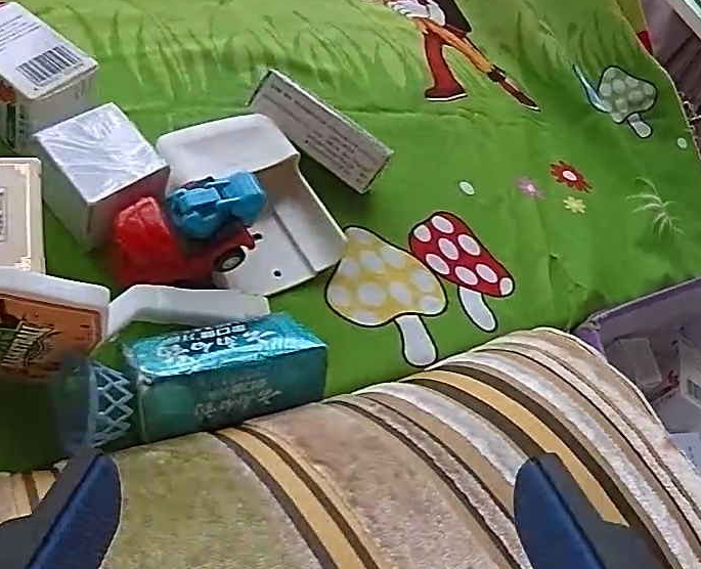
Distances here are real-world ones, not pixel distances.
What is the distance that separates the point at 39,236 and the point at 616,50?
0.488 metres

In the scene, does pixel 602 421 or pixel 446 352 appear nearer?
pixel 602 421

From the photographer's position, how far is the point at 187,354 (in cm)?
20.2

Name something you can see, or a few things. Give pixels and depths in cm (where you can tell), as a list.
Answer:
- green cartoon cloth (173,11): 35.2 cm
- teal foil box (234,375): 20.6 cm
- white tray (276,211)

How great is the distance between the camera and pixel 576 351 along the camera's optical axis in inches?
10.50

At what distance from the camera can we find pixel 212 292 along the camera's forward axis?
23.7cm

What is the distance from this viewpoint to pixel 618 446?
0.683ft

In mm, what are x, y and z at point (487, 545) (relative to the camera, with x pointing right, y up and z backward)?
(38, -71, -158)

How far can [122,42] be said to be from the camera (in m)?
0.319

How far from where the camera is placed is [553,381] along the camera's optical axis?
236 mm

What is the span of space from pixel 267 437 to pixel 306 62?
25.6cm

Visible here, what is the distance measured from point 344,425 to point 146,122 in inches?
7.24

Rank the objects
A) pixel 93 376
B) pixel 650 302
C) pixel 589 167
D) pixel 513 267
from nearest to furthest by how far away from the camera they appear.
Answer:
pixel 93 376 < pixel 513 267 < pixel 650 302 < pixel 589 167

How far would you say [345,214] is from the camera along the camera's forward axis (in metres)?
0.313

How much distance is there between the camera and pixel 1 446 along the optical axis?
18.7 cm

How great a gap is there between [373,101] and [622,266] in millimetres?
194

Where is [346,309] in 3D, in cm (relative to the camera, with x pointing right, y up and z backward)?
(-0.2, -1.1, -28.3)

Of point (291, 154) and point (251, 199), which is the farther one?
point (291, 154)
